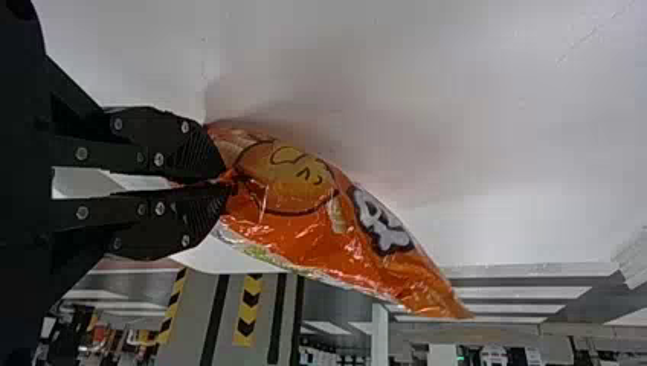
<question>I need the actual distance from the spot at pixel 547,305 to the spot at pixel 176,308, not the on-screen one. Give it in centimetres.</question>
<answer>Roughly 428.6 centimetres.</answer>
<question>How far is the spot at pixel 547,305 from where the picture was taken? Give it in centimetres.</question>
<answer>414.3 centimetres.</answer>
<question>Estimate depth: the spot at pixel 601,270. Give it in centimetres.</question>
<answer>I'd say 285.5 centimetres.</answer>
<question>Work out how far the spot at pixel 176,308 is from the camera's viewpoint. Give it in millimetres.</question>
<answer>2440 millimetres or so.</answer>
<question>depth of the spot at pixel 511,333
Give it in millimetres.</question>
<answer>5914 millimetres, roughly.</answer>
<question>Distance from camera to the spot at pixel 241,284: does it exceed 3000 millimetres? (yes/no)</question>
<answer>no</answer>
